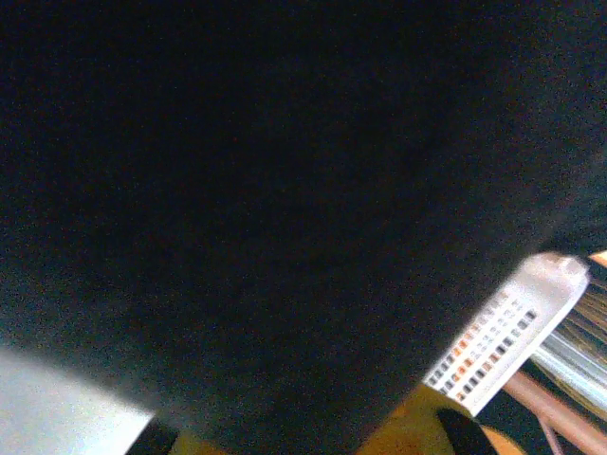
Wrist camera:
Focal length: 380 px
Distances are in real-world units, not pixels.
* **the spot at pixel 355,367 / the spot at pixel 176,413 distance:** 33 mm.
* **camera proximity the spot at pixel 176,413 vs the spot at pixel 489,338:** The spot at pixel 176,413.
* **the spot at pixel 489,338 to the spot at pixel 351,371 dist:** 298 mm.
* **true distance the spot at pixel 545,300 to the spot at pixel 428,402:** 300 mm.
